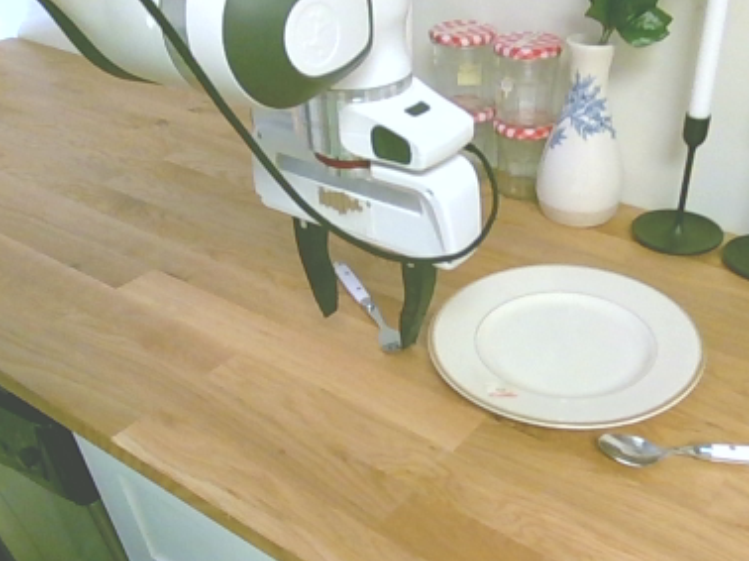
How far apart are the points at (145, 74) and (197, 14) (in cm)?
7.6
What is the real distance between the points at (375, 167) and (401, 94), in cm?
5.2
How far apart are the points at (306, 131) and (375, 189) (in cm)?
6.3
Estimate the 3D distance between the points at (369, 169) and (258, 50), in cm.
15.5
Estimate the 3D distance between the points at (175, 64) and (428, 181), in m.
0.169
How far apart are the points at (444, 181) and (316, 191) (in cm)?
12.4
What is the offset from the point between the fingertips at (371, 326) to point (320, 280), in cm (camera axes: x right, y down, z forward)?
-4.3, -3.8, -1.2
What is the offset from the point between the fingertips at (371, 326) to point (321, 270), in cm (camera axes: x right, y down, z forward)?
-3.9, -4.6, -2.0
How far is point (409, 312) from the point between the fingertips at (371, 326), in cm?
6.5
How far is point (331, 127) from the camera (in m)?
0.523
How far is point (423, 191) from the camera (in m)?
0.532
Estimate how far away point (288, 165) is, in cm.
60.4
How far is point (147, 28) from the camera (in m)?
0.429
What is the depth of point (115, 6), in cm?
43.3
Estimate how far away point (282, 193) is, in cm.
62.0
